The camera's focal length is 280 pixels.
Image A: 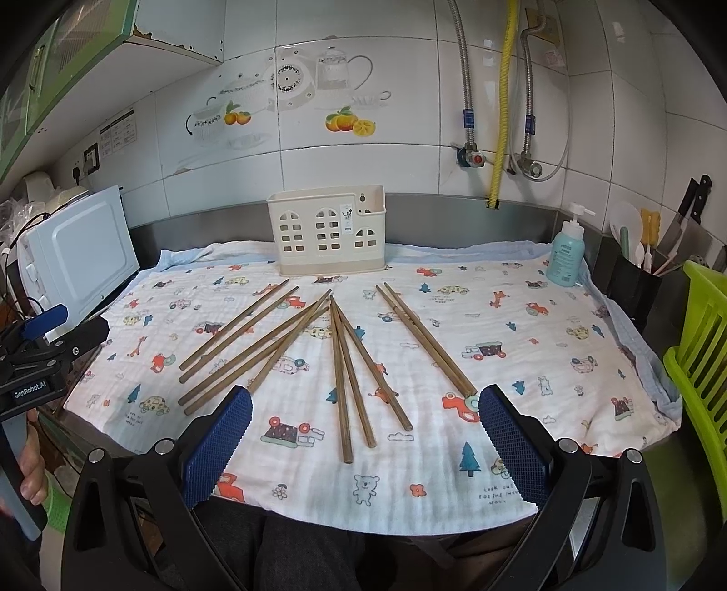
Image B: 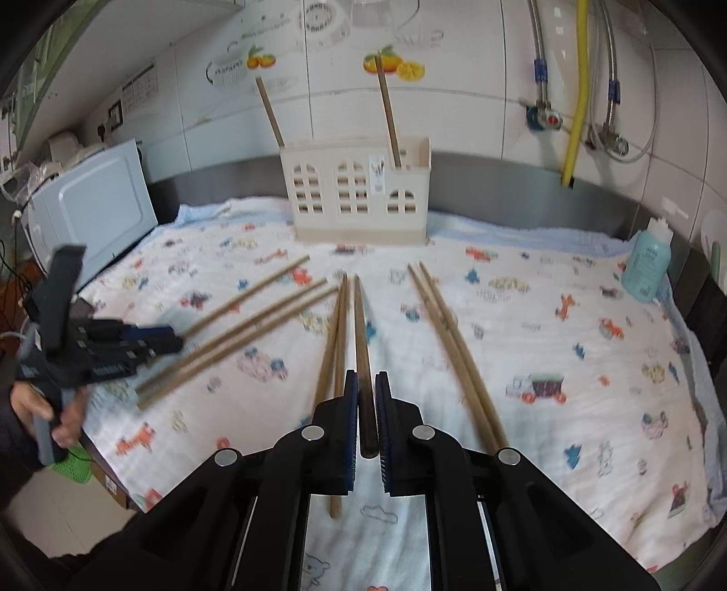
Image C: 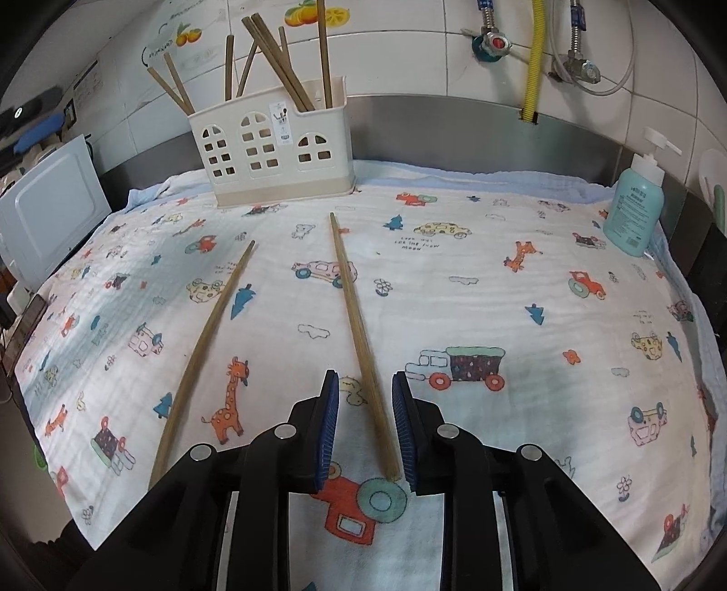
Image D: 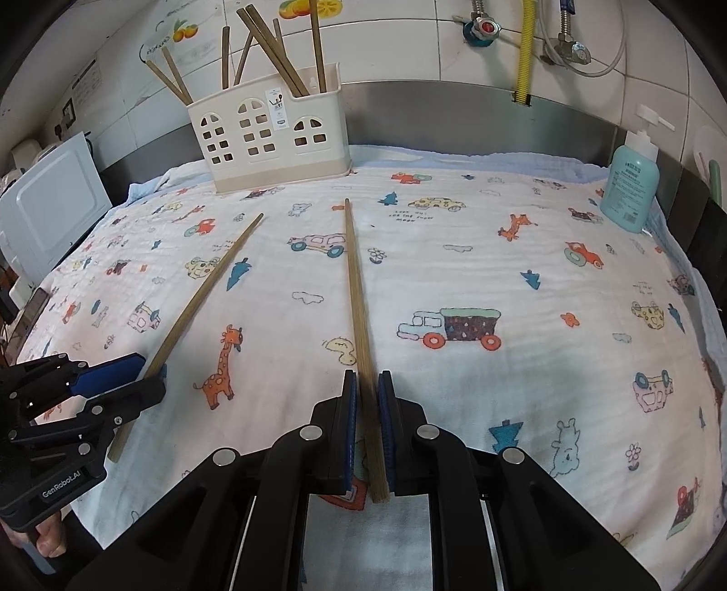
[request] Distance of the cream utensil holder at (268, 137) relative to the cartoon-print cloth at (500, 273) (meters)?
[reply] 0.283 meters.
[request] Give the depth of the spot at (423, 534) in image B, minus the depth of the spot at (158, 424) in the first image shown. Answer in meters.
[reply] -0.104 meters.
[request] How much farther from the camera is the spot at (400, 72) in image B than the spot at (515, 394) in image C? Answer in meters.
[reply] 0.197 meters.
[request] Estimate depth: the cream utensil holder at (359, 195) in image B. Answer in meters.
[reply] 0.333 meters.
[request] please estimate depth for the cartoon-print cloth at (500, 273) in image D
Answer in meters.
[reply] 0.171 meters.
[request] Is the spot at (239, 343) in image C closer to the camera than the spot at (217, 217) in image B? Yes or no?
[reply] Yes.
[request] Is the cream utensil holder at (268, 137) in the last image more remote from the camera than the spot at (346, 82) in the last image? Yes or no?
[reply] No.
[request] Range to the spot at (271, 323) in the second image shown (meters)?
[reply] 0.262 meters.
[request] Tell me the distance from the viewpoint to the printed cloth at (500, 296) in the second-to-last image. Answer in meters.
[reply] 0.180 meters.
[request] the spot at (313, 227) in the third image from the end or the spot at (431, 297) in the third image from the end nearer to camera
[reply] The spot at (431, 297) in the third image from the end.
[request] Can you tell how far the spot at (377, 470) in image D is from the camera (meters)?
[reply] 0.101 meters.
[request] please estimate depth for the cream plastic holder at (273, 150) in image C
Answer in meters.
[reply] 0.268 meters.
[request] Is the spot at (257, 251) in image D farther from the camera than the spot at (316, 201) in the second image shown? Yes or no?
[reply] No.
